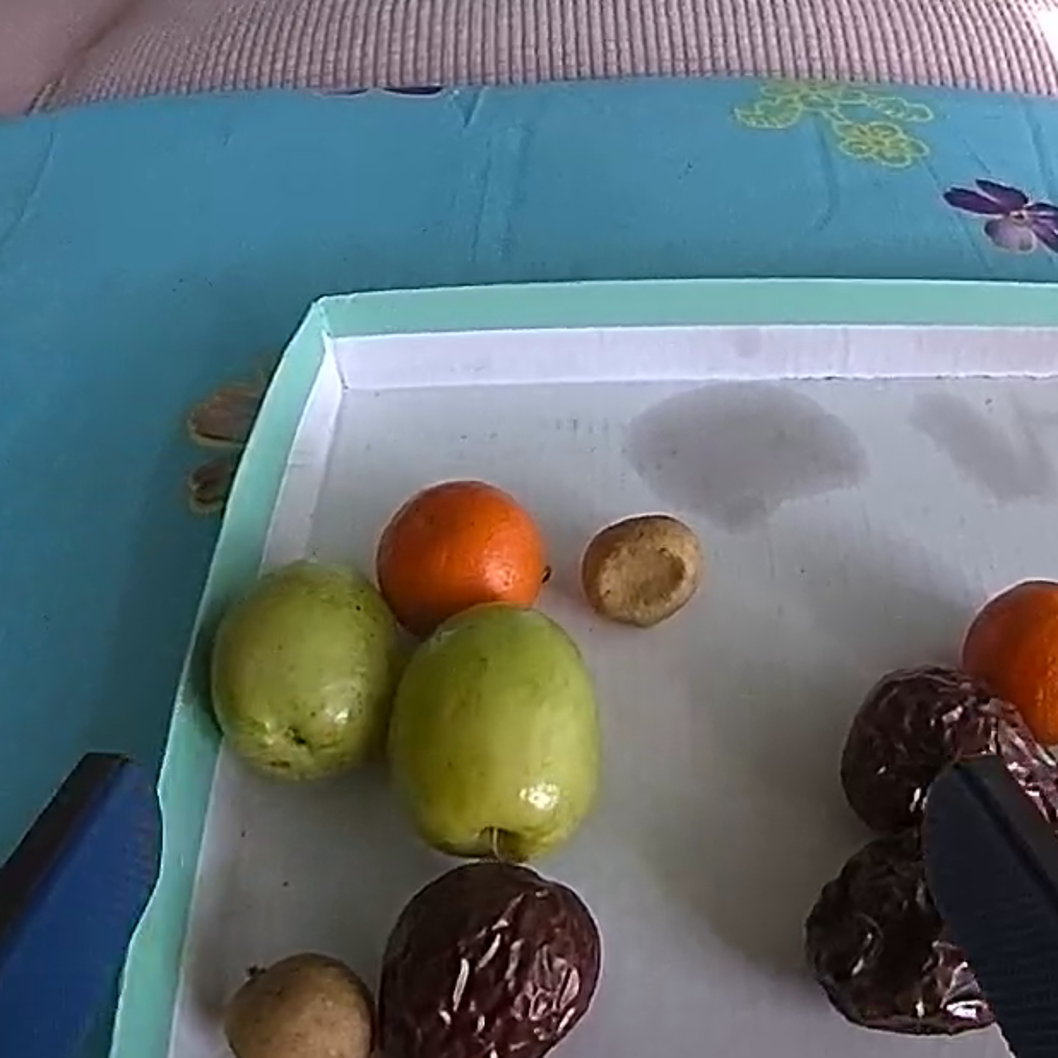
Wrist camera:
1. Turning the camera which way, left or right, would succeed in moving the tray seen at (267, 469) toward the centre of the frame?
1. left 2. right
1. left
2. To wedge a folded napkin into the gap between the small tan longan-like fruit seen at (639, 567) and the orange mandarin seen at (459, 555), which side of the small tan longan-like fruit seen at (639, 567) should it go against, from the camera's view: right or left?
1. right 2. left
2. left
3. Should a person facing the camera turn right to look at the tray seen at (267, 469)?
1. no 2. yes
2. yes
4. Would pushing the orange mandarin seen at (459, 555) toward the small tan longan-like fruit seen at (639, 567) send it rightward in this image?
1. yes 2. no
1. yes
